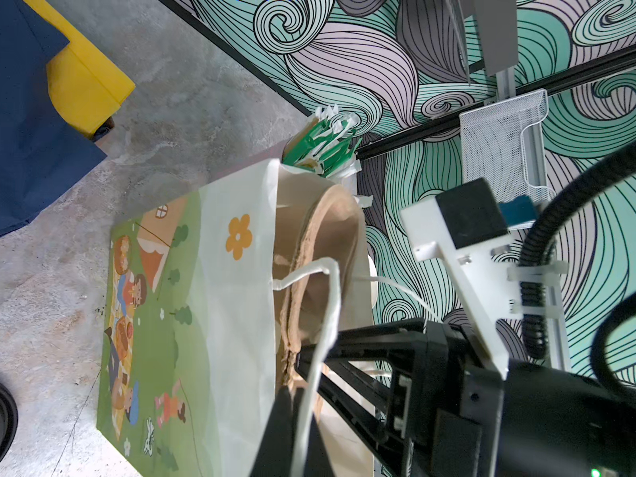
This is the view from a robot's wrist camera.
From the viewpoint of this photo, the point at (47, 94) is 0.229 meters away.
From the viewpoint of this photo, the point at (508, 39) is 0.371 meters away.
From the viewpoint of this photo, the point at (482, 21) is 0.341 meters away.
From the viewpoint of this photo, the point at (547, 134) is 0.687 meters away.
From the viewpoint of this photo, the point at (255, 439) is 0.121 meters away.
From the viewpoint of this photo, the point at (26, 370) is 0.221 meters away.
